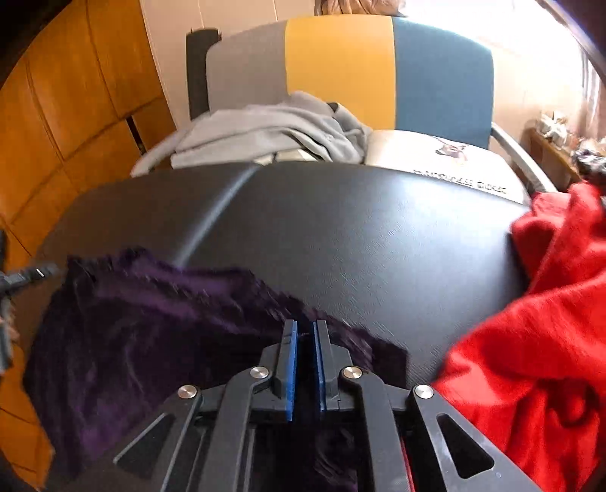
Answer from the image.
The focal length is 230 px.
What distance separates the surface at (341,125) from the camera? 62 centimetres
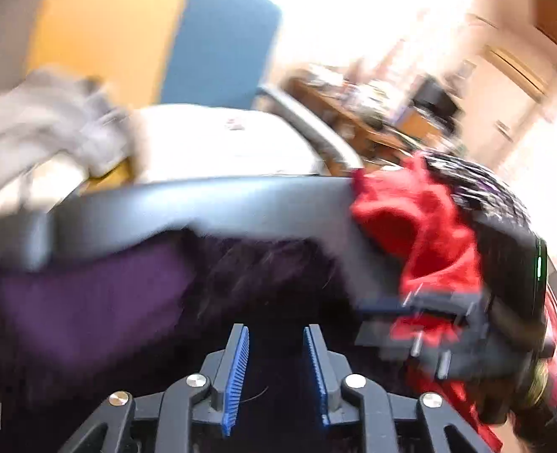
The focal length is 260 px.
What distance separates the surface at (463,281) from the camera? 25 centimetres
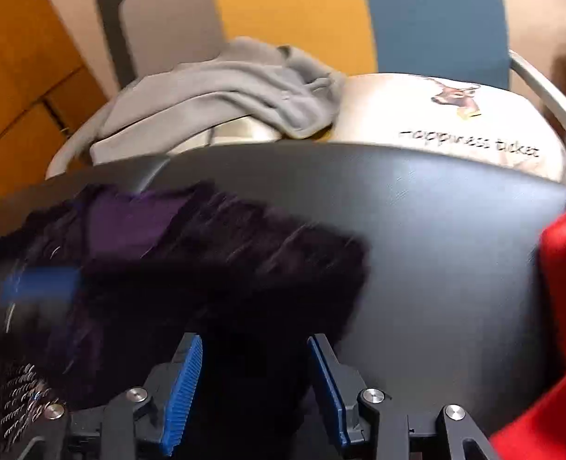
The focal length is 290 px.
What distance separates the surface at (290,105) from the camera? 55 centimetres
